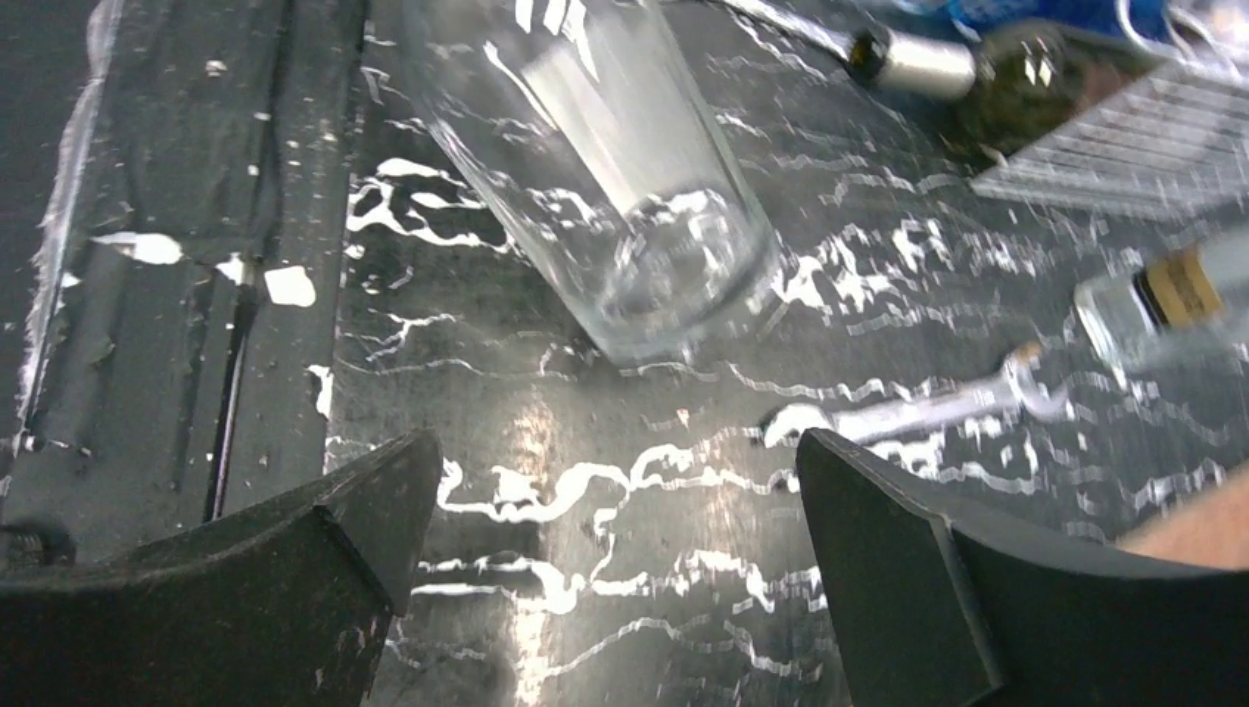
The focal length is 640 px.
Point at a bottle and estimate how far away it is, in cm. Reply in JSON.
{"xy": [1164, 315], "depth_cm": 38.4}
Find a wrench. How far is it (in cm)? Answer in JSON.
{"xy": [1008, 391], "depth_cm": 39.5}
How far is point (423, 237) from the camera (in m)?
0.297
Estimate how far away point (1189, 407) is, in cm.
45.0
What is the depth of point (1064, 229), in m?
0.447
